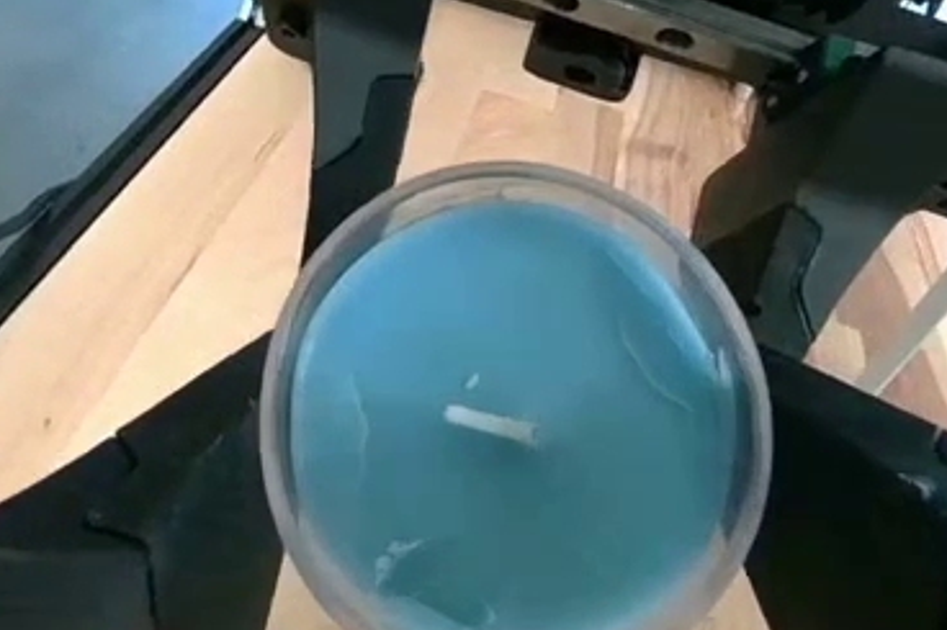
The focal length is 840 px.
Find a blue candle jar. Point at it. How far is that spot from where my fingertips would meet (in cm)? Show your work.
Where the fingertips would meet: at (513, 359), depth ≈ 10.9 cm
Blue candle jar: at (515, 412), depth ≈ 8.4 cm
Ahead = object depth - fingertip depth = 8.4 - 10.9 = -2.5 cm
Right of the fingertips ≈ -0.2 cm
Down from the fingertips ≈ 0.1 cm
Straight-line distance = √(ahead² + right² + down²) = √((-2.5)² + (-0.2)² + 0.1²) = 2.5 cm
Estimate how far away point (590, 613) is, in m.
0.080
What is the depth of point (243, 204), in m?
0.402
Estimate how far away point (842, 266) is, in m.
0.125
